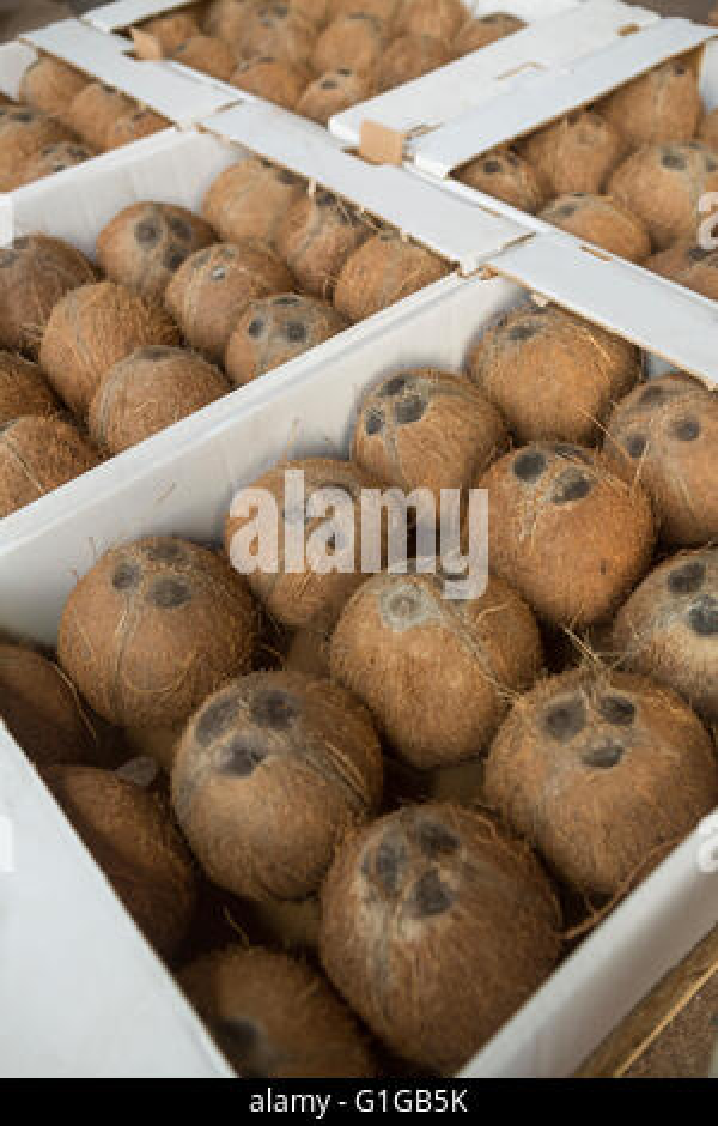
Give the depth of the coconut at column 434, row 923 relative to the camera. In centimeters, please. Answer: 64.3
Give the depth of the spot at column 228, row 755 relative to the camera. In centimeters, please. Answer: 71.1
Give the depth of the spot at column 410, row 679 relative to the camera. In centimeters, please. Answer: 76.2
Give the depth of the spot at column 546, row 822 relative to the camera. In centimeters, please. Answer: 70.7
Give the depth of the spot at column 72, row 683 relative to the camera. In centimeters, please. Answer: 83.2
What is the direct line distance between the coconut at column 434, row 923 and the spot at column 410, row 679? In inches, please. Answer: 6.0
